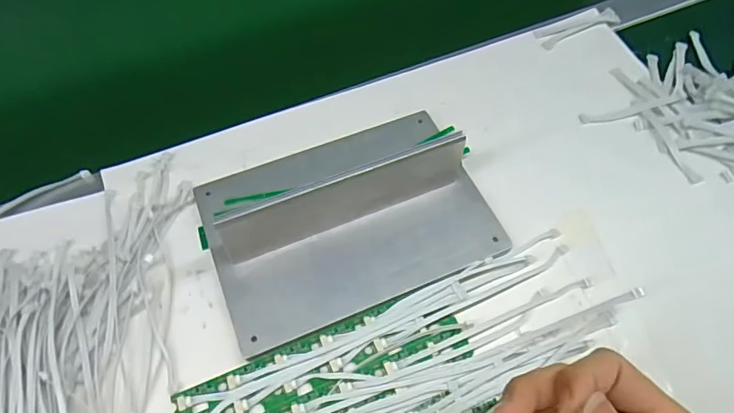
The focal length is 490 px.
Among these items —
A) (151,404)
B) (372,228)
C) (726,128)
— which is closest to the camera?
(151,404)

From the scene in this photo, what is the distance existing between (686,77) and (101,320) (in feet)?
1.688

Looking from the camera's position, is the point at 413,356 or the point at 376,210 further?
the point at 376,210

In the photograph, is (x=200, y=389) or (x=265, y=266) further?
(x=265, y=266)

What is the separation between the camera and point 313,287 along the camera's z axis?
0.333 metres

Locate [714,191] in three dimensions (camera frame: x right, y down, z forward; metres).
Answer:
(0.277, -0.012, 0.388)

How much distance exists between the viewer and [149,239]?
0.353 m

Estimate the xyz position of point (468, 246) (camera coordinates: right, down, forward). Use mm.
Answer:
(72, 28, 347)

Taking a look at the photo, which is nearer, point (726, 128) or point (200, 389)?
point (200, 389)

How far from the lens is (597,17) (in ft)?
1.576

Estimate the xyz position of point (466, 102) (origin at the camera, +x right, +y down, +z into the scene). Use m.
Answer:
(0.086, -0.091, 0.421)

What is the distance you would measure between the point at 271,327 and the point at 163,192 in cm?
14.2

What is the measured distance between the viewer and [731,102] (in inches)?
15.78

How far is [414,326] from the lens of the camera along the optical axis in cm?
31.8

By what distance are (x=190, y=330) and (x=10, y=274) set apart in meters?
0.137

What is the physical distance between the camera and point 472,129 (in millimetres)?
409

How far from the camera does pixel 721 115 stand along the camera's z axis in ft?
1.329

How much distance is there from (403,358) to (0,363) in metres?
0.249

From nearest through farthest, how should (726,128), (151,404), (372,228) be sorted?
(151,404)
(372,228)
(726,128)

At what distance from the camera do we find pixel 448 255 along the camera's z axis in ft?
1.130

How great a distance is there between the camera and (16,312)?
314mm

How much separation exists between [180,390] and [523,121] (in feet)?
1.096

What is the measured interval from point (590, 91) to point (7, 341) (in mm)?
482
